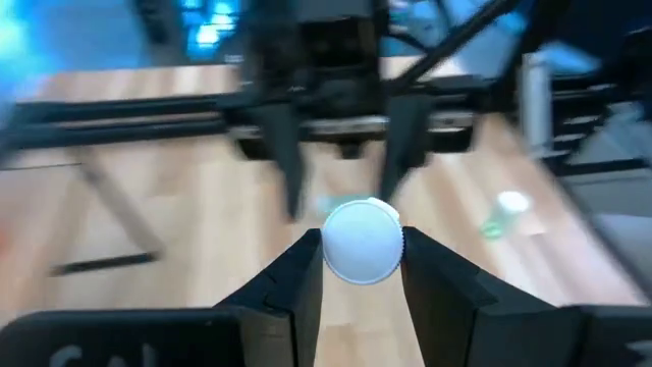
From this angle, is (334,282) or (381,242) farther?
(334,282)

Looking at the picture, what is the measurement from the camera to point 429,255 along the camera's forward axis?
83 millimetres

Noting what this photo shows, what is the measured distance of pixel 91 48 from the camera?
2016mm

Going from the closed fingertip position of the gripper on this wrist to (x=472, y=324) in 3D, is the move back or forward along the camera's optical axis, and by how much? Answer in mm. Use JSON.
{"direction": "back", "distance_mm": 49}

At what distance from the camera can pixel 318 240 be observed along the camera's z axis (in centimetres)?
9.6

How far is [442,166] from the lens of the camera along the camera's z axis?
0.466 m

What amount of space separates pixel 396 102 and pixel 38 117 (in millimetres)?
517

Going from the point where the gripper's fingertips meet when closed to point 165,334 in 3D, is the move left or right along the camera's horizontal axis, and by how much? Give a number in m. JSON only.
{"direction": "left", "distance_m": 0.028}

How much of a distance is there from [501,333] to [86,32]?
2820 millimetres

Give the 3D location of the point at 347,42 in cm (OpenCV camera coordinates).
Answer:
(1.2, -9.2, 21.0)

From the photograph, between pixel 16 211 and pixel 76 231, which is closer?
pixel 16 211

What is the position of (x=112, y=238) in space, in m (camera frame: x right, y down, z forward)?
(-0.242, 0.057, 0.366)

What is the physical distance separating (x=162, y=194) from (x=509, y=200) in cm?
40.6

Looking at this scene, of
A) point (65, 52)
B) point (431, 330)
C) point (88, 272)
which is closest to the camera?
point (431, 330)

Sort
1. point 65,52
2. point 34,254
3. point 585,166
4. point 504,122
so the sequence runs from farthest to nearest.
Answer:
point 65,52
point 585,166
point 504,122
point 34,254

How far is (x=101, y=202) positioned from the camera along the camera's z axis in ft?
1.293

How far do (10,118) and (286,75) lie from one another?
1.515 feet

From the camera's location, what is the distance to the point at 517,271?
1.207ft

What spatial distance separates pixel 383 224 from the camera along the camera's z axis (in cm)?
9.6

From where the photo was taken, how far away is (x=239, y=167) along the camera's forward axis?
444 mm

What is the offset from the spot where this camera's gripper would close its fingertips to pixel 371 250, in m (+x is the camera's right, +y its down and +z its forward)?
(0.002, -0.001, -0.013)

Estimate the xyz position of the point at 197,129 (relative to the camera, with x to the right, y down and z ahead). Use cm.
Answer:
(-19.0, -8.1, 47.3)

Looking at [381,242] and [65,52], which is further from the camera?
[65,52]

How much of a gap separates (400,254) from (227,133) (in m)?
0.188

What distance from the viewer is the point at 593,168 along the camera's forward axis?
172.2 cm

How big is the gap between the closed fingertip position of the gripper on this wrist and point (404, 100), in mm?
123

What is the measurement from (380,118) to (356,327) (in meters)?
0.206
